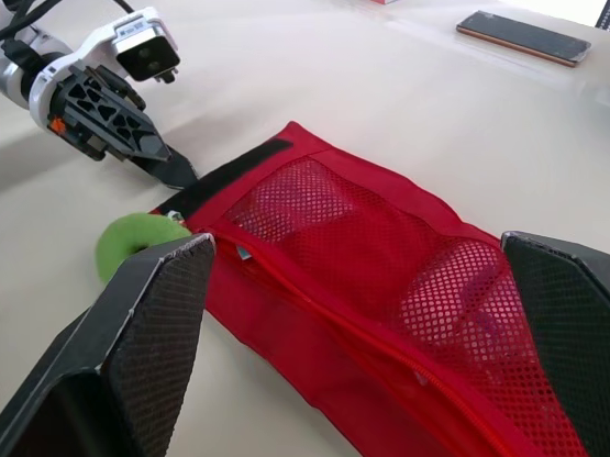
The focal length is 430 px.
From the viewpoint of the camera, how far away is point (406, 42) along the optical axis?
53.2cm

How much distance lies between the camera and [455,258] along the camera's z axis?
0.917ft

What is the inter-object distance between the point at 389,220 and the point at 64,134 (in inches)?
9.75

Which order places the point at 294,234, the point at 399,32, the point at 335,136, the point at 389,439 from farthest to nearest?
the point at 399,32 → the point at 335,136 → the point at 294,234 → the point at 389,439

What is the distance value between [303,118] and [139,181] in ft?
0.53

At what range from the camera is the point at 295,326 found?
0.26 meters

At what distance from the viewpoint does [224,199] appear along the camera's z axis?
0.33m

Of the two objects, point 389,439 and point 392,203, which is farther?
point 392,203

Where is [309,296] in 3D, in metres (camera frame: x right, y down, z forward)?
(0.003, 0.041, 0.264)

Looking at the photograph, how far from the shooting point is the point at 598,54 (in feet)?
1.67

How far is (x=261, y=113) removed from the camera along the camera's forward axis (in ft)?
1.37

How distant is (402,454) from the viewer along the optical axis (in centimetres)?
20.9

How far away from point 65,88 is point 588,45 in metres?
0.57

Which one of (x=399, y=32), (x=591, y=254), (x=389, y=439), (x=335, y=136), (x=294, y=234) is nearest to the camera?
(x=591, y=254)

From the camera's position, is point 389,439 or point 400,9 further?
point 400,9

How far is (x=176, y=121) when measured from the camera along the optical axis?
414 millimetres

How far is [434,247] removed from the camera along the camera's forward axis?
28.6cm

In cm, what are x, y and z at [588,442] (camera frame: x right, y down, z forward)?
(4.8, 3.6, 7.1)

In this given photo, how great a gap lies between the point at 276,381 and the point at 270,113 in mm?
266

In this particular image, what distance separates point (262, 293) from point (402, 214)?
4.53 inches

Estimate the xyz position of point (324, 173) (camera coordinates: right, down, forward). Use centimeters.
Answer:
(1.6, -4.5, 34.5)

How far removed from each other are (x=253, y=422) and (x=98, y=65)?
281mm

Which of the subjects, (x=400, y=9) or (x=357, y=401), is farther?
(x=400, y=9)
